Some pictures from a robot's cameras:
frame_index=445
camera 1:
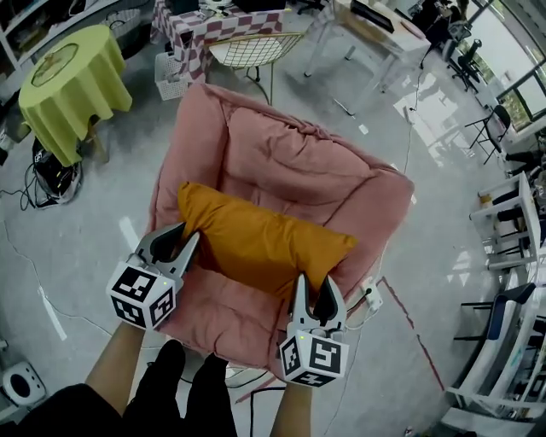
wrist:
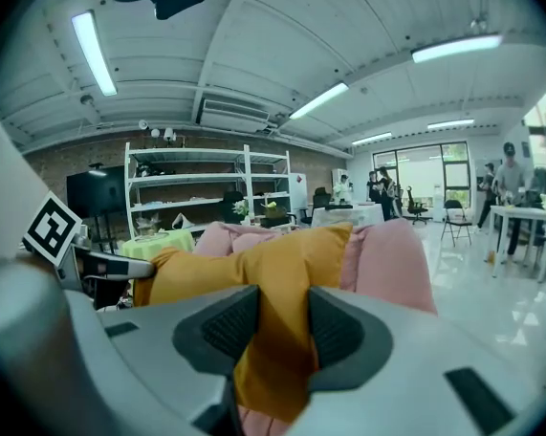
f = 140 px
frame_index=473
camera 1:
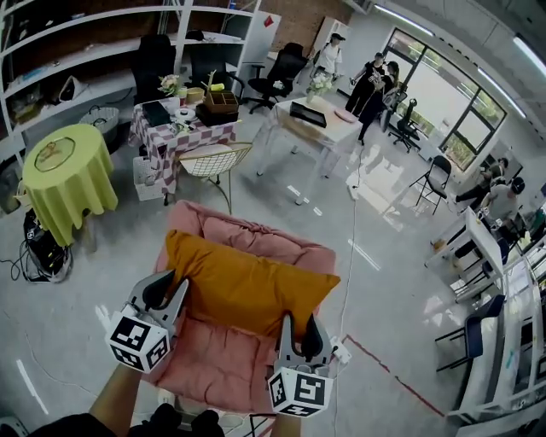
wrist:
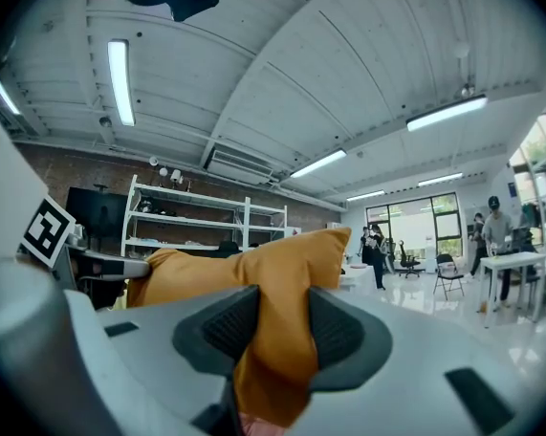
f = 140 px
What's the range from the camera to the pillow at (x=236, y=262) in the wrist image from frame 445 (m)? Around 0.12 meters.
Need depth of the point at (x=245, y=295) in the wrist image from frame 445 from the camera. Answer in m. 0.09 meters or so.
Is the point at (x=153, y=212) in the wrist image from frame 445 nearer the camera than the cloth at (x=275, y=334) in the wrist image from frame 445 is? No
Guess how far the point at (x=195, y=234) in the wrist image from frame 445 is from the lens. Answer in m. 2.38 meters, roughly.
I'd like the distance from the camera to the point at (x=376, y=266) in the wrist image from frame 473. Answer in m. The depth is 2.77 meters.
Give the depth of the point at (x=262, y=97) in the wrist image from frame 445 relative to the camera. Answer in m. The camera is 2.23 meters from the point at (x=262, y=97) in the wrist image from frame 445.
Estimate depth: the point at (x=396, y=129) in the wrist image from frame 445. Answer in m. The point at (x=396, y=129) in the wrist image from frame 445 sits about 2.77 meters away.
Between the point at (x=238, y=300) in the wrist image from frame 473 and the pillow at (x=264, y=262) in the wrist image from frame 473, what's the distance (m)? Best guess: 0.04 meters.
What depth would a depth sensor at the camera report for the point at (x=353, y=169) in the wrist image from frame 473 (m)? The depth is 3.21 meters.
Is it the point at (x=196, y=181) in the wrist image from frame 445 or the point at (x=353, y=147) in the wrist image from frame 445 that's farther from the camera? The point at (x=353, y=147) in the wrist image from frame 445 is the farther one.
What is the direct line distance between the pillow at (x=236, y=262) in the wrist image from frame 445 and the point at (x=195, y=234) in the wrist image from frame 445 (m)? approx 2.63 meters
